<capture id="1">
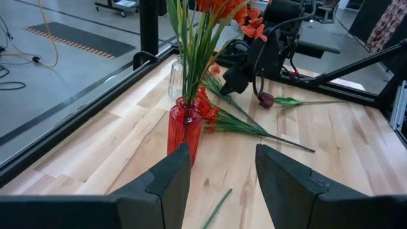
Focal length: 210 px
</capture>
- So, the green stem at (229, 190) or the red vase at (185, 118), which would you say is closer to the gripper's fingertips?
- the red vase
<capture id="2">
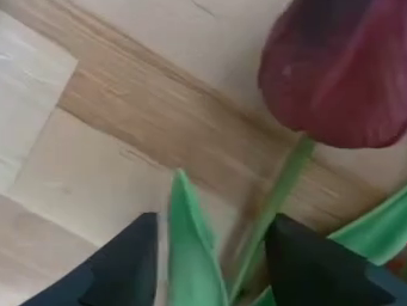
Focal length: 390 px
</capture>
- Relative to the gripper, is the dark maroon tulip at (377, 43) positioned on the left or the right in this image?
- right
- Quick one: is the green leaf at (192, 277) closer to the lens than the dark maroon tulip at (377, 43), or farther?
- farther
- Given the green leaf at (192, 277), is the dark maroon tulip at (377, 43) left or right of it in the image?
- right
